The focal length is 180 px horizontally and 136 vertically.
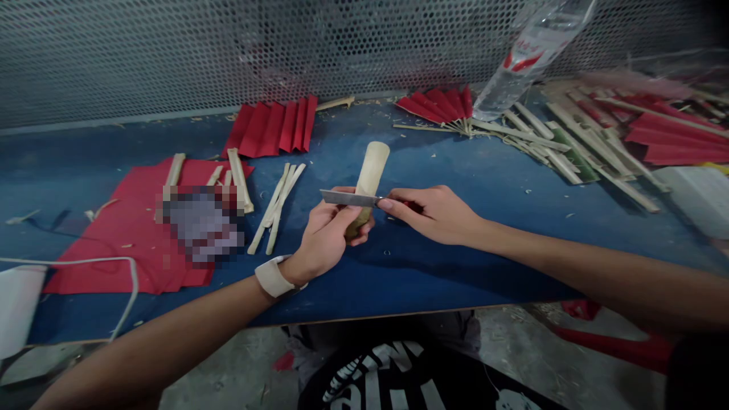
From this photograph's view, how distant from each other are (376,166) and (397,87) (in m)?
0.42

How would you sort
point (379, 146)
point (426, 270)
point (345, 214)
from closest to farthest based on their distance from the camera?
point (379, 146) < point (345, 214) < point (426, 270)

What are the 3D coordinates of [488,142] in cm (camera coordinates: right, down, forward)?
(25.6, -17.3, 35.7)

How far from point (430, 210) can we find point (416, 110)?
36.7cm

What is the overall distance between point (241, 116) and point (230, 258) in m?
0.41

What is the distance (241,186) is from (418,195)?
316 mm

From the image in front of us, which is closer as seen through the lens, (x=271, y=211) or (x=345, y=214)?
(x=345, y=214)

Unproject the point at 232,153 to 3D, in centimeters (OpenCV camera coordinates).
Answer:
(-26.8, -14.8, 36.8)

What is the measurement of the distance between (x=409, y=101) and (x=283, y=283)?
21.38 inches

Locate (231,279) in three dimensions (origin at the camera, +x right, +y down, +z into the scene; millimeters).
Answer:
(-189, 140, 259)

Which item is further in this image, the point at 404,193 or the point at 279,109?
the point at 279,109

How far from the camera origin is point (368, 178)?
19.2 centimetres

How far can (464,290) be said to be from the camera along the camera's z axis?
9.22 inches

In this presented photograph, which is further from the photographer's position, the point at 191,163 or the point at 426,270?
the point at 191,163

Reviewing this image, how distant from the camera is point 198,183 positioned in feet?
1.12

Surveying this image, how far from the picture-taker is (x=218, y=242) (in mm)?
279

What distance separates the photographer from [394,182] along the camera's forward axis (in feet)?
1.04

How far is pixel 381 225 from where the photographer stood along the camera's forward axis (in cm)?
28.0

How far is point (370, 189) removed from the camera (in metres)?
0.20

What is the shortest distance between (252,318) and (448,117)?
0.56 metres

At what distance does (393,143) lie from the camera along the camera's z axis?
36.5cm

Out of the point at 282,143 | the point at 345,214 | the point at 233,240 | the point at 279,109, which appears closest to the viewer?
the point at 345,214

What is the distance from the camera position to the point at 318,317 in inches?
8.90
